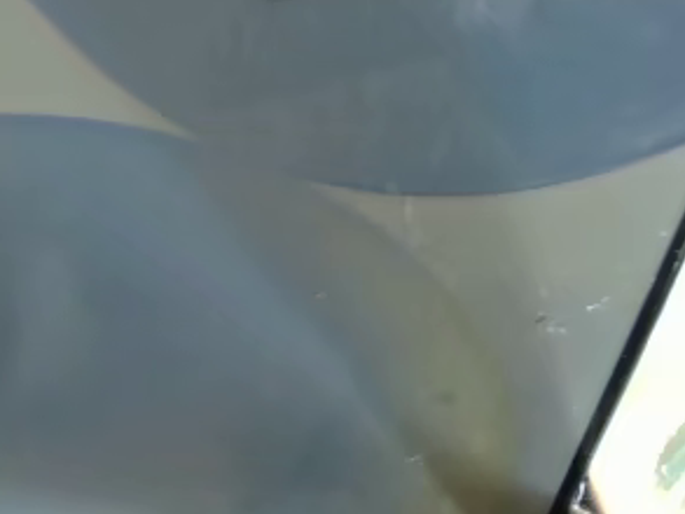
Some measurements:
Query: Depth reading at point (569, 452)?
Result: 8.4 centimeters
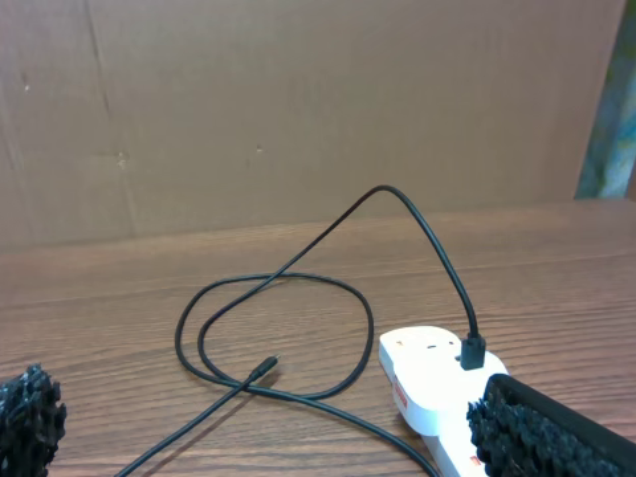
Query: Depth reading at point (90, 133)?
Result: 54.9 centimeters
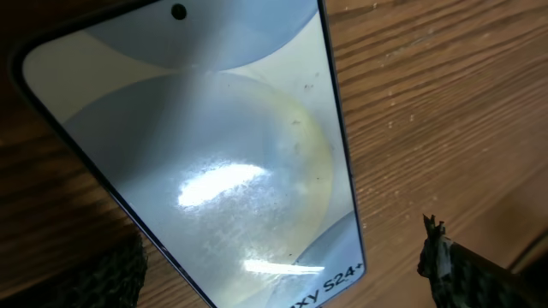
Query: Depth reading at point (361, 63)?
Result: 10.1 centimeters
